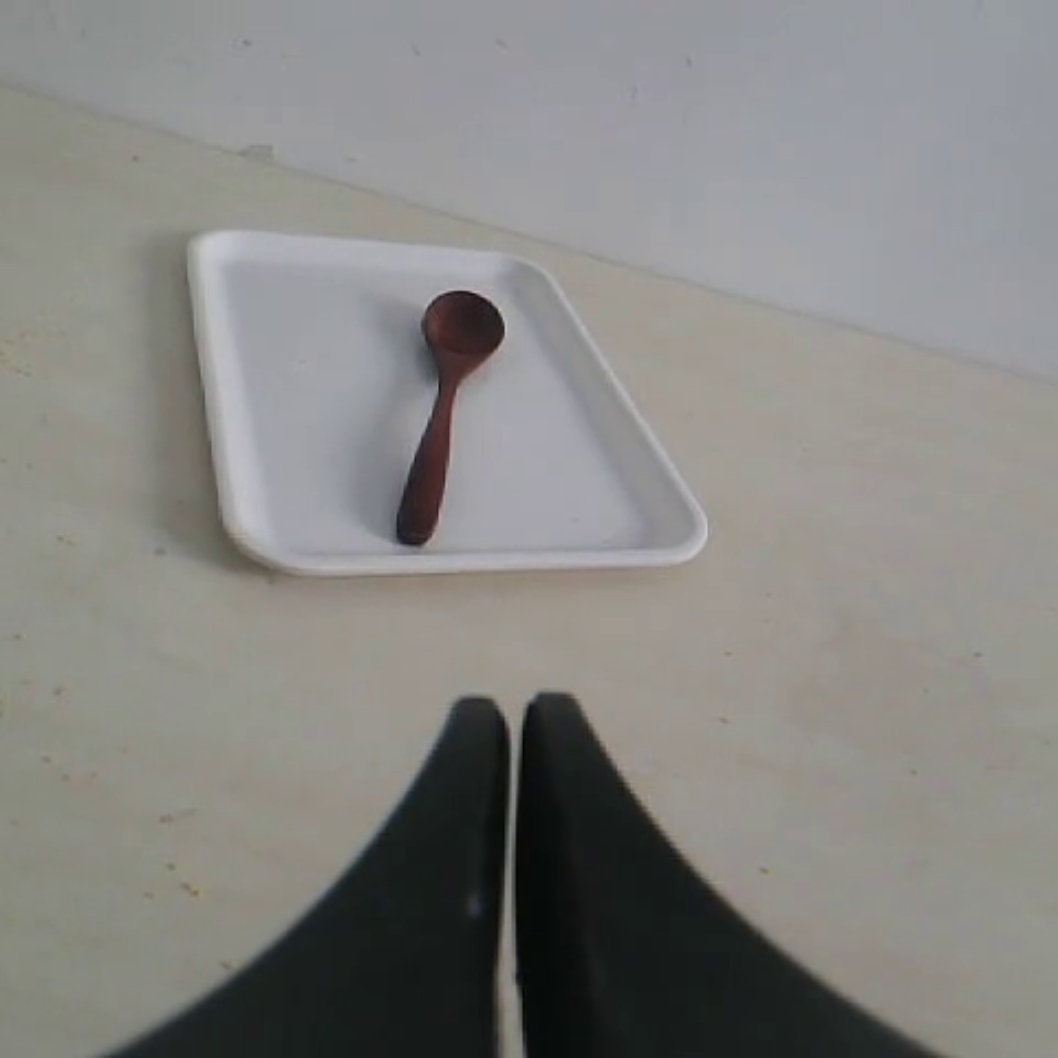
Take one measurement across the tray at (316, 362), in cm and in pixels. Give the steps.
Actual size ~ 19.5 cm
Edge pixels: (207, 405), (624, 394)
Size in the image = sqrt((624 - 207)**2 + (405 - 394)**2) = 417 px
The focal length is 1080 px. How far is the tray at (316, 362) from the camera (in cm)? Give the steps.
Depth = focal length * actual size / size in the image = 1080 * 19.5 / 417 = 50.5 cm
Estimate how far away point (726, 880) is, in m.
0.325
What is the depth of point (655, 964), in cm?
7.0
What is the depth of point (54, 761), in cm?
30.4
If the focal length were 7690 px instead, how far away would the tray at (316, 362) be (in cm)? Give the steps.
Depth = focal length * actual size / size in the image = 7690 * 19.5 / 417 = 359.6 cm
